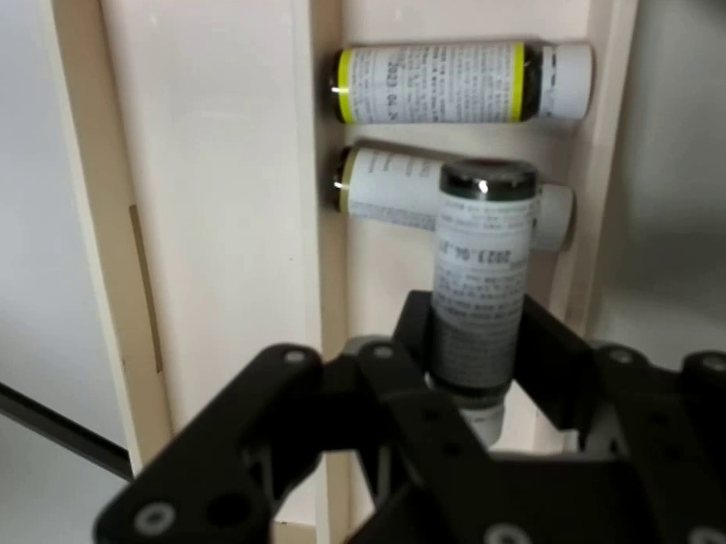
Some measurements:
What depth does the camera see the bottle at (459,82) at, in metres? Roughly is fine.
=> The estimated depth of the bottle at (459,82) from the camera is 0.17 metres.
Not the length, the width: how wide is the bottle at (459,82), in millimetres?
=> The bottle at (459,82) has a width of 23 millimetres.
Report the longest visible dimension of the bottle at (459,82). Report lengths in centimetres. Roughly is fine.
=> The true length of the bottle at (459,82), not its pixel size, is 8 centimetres.
